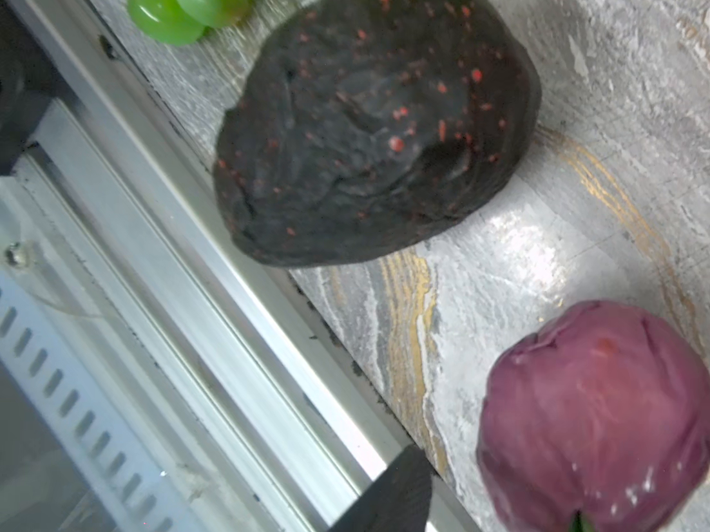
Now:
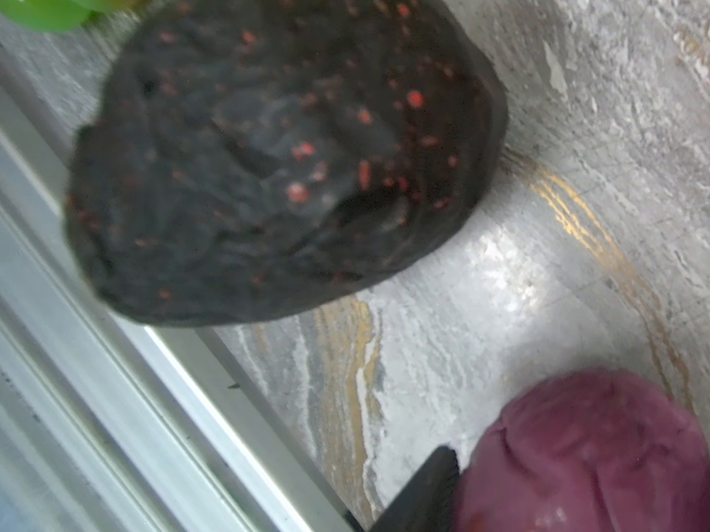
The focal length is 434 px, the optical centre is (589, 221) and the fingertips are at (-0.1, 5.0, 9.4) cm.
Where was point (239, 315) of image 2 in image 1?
[339, 252]
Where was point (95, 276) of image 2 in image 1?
[240, 220]
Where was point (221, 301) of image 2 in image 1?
[330, 237]
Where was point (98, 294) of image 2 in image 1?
[238, 237]
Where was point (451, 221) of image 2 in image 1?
[499, 175]
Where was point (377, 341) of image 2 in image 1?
[434, 290]
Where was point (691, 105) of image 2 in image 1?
[692, 81]
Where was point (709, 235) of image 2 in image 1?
[709, 191]
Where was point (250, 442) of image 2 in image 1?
[327, 380]
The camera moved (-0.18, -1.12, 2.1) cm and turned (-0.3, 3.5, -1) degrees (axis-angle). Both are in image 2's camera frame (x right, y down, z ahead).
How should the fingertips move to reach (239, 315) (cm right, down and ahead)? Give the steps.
Same point in image 1: (339, 252)
Lens distortion: small
Corrected for the turn = (339, 252) rotated by (0.3, -3.5, 1) degrees = (302, 246)
Parallax in y = 246 - 315 = -69 px
Pixels from centre = 246 - 221 = 25 px
Depth = (focal length × move down - pixels from centre × move ahead) / parallax = (434 × (-1.12) - 25 × 2.1) / (-69) = (-486.08 - 52.5) / (-69) = -538.58 / (-69) = 7.8 cm
Right of the camera = (x - centre x) × depth / focal length = (239 - 589) × 7.8 / 434 = -6.3 cm
Down from the camera = (y - centre y) × depth / focal length = (315 - 221) × 7.8 / 434 = 1.7 cm
Offset = (right, down, depth) - fingertips = (-6.3, 1.7, 7.8) - (-0.1, 5.0, 9.4) = (-6.2, -3.3, -1.6) cm
Is that point where the fingertips would close? no
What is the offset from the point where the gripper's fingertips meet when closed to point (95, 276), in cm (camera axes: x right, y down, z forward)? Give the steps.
Same point in image 1: (240, 220)
Lens distortion: small
Corrected for the turn = (240, 220) rotated by (0.3, -3.5, 1) degrees = (194, 211)
Parallax in x = 194 - 95 = 99 px
Pixels from centre = 194 - 589 = -395 px
Depth = (focal length × move right - pixels from centre × move ahead) / parallax = (434 × (-0.18) - (-395) × 2.1) / 99 = (-78.12 - (-829.5)) / 99 = 751.38 / 99 = 7.6 cm
Right of the camera = (x - centre x) × depth / focal length = (95 - 589) × 7.6 / 434 = -8.7 cm
Down from the camera = (y - centre y) × depth / focal length = (276 - 221) × 7.6 / 434 = 1.0 cm
Offset = (right, down, depth) - fingertips = (-8.7, 1.0, 7.6) - (-0.1, 5.0, 9.4) = (-8.6, -4.0, -1.8) cm
Is that point where the fingertips would close? no
